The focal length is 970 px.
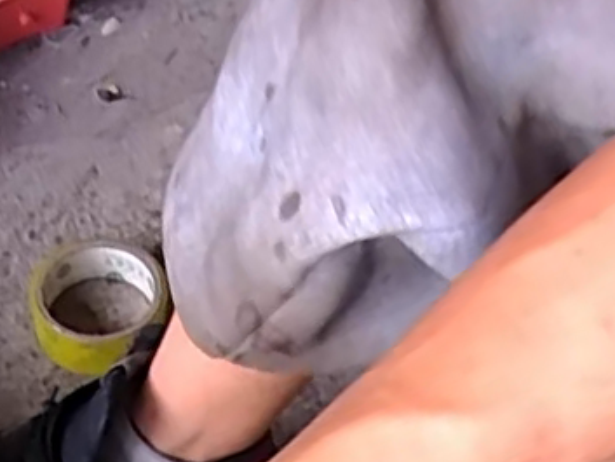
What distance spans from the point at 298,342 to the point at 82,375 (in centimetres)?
32.0

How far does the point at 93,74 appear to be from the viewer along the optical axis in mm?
872

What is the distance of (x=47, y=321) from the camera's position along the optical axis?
66.0 cm

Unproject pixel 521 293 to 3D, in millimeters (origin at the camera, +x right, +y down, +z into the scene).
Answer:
(55, 17, 280)

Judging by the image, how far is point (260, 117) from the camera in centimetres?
36.6

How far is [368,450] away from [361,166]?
9.7 cm

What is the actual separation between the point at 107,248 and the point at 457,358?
477 mm

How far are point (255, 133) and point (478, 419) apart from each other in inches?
5.84

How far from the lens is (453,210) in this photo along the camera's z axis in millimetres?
326

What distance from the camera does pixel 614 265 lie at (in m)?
0.274

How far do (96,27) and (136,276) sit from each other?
0.311m

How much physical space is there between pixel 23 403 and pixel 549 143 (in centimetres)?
41.3

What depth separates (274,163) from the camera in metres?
0.352

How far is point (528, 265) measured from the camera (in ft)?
0.931

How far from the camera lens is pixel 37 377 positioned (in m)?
0.666

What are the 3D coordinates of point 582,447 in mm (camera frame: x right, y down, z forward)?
(68, 56, 270)

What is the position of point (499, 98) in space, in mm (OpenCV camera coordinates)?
(62, -44, 356)

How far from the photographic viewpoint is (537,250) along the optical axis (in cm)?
28.6
